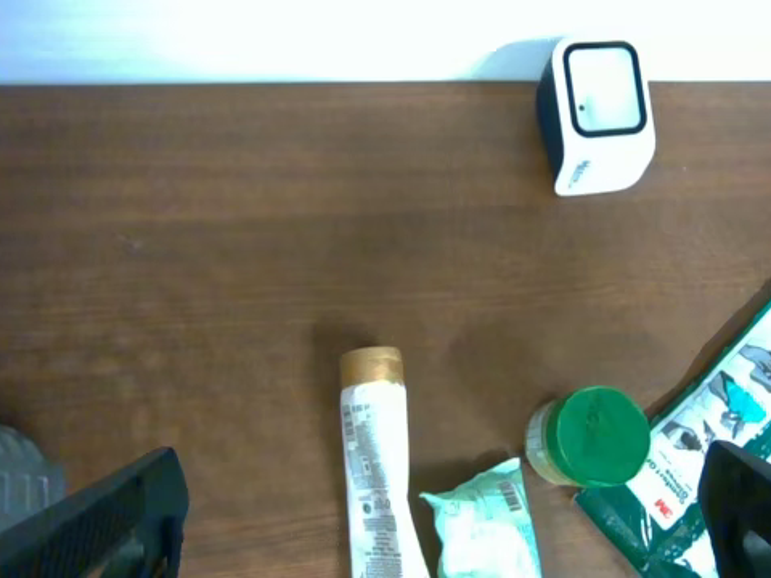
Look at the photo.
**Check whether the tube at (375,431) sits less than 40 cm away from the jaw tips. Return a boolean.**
true

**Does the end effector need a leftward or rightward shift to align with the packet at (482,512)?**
right

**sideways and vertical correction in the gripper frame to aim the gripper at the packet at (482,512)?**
right: 2.5 cm, then down: 23.0 cm

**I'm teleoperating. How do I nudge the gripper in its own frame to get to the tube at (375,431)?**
left: 5.1 cm, then down: 17.9 cm, then forward: 21.6 cm

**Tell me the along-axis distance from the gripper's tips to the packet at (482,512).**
~18.9 cm

